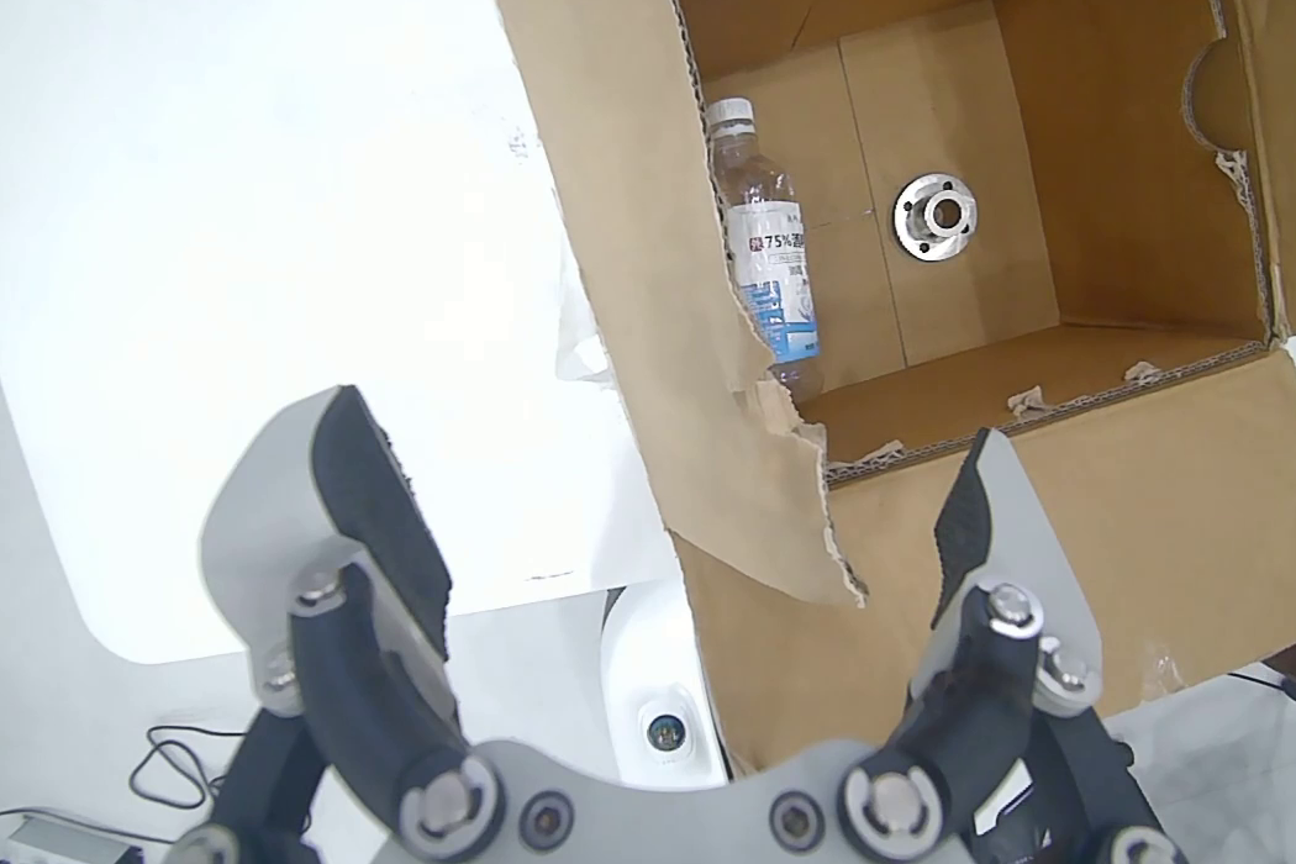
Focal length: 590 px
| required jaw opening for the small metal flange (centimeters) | 5.7 |
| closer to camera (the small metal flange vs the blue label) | blue label |
